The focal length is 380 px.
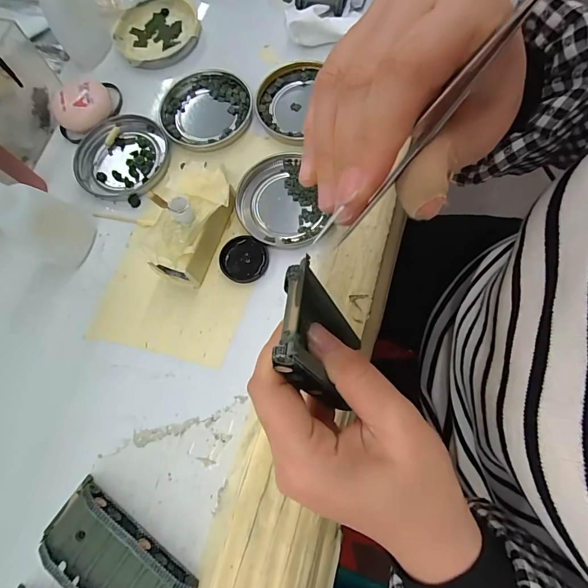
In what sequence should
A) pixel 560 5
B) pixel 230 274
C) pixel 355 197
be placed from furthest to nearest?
pixel 230 274 > pixel 560 5 > pixel 355 197

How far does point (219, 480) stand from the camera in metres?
0.244

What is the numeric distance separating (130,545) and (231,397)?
10.0cm

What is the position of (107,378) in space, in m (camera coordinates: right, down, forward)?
(-0.133, 0.060, 0.270)

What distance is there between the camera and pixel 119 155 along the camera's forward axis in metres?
0.328

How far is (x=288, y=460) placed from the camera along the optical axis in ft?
0.521

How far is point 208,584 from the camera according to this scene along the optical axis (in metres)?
0.225

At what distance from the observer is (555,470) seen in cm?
16.0

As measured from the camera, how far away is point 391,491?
0.157 metres

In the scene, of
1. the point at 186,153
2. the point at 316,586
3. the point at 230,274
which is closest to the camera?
the point at 316,586

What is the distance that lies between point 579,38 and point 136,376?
0.311 m

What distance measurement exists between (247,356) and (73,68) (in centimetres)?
32.9

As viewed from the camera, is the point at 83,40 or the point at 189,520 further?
the point at 83,40

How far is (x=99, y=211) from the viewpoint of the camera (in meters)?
0.311

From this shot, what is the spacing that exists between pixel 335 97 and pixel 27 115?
313 mm

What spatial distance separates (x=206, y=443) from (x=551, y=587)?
196 mm

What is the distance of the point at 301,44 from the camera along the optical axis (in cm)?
34.1

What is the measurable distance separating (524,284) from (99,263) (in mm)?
293

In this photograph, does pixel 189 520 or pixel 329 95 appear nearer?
pixel 329 95

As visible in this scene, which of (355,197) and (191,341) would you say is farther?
(191,341)

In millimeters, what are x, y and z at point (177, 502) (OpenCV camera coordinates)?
(-74, 133, 242)

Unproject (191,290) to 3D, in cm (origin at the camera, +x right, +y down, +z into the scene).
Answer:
(-7.6, -0.2, 28.3)

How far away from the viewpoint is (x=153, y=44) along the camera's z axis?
36.3 cm
